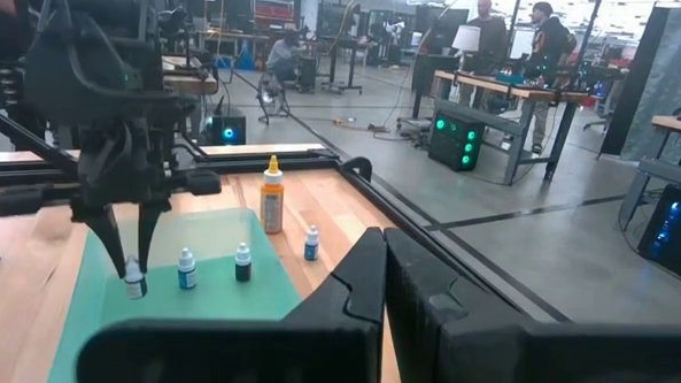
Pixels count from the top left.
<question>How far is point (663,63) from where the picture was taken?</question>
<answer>The depth is 352.5 cm.</answer>
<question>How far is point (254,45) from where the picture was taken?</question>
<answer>The depth is 484.1 cm.</answer>
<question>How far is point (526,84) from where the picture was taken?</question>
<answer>The depth is 300.6 cm.</answer>
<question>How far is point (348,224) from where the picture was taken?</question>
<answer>The depth is 62.9 cm.</answer>
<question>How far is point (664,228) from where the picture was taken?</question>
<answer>The depth is 228.0 cm.</answer>
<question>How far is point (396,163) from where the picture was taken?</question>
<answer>The depth is 357.3 cm.</answer>
